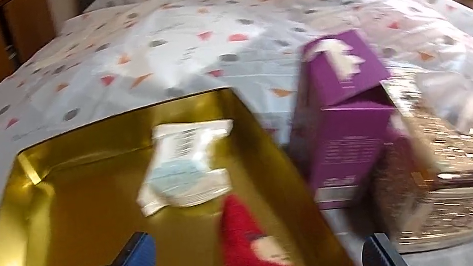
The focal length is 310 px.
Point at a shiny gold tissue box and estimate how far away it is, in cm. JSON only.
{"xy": [437, 171], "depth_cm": 19.0}
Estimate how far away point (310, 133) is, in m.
0.252
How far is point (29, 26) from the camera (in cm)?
102.9
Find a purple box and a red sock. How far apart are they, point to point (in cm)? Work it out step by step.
Purple box: at (341, 121), depth ≈ 21.7 cm
Red sock: at (261, 262), depth ≈ 20.7 cm
Gap in the image plane ≈ 11.5 cm
Depth gap = 21.7 − 20.7 = 1.0 cm
Distance = √(gap in the image plane² + depth gap²) = √(11.5² + 1.0²) = 11.5 cm
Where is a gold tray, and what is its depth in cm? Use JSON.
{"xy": [70, 201], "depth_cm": 29.4}
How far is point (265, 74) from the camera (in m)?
0.480
